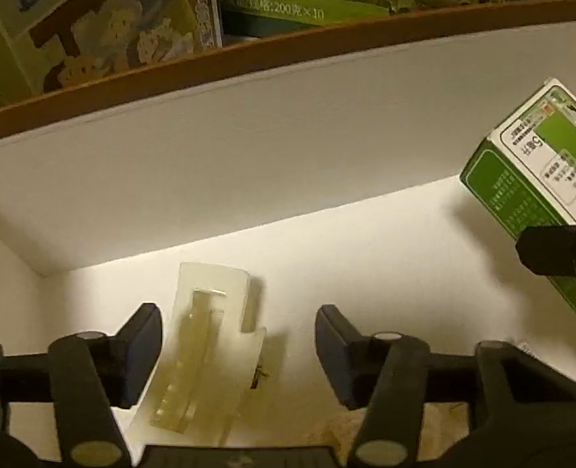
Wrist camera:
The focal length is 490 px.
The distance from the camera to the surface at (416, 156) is 0.231 m.
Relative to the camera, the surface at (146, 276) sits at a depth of 0.237 m.
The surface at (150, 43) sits 0.229 m from the camera.
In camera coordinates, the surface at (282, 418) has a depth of 0.206 m.
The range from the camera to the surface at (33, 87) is 0.178 m.
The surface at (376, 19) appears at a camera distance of 0.156 m.
